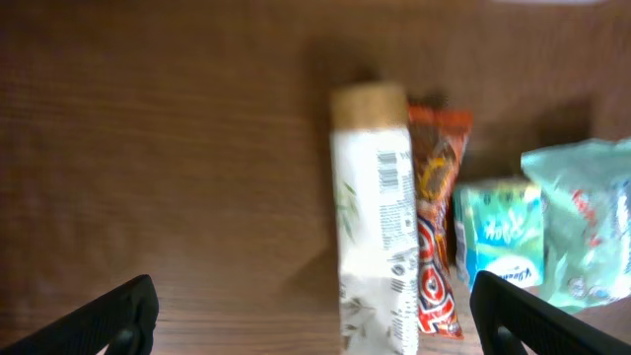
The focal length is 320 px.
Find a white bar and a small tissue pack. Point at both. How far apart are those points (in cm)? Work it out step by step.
White bar: at (372, 227), depth ≈ 19.8 cm
Small tissue pack: at (497, 232), depth ≈ 21.4 cm
Gap in the image plane ≈ 8.7 cm
Depth gap = 21.4 - 19.8 = 1.6 cm
Distance = √(gap in the image plane² + depth gap²) = √(8.7² + 1.6²) = 8.8 cm
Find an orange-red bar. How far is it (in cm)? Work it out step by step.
Position in the image: (434, 227)
Edge pixels: (440, 110), (440, 334)
Span in the image = 334 - 110 = 224 px
Physical span ≈ 16.3 cm
Distance = focal length · physical span / span in the image = 320 · 16.3 / 224 = 23.3 cm
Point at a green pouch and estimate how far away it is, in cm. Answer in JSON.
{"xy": [582, 232], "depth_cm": 20.7}
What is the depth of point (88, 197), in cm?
25.0
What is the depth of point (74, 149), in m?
0.245
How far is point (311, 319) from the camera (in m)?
0.261
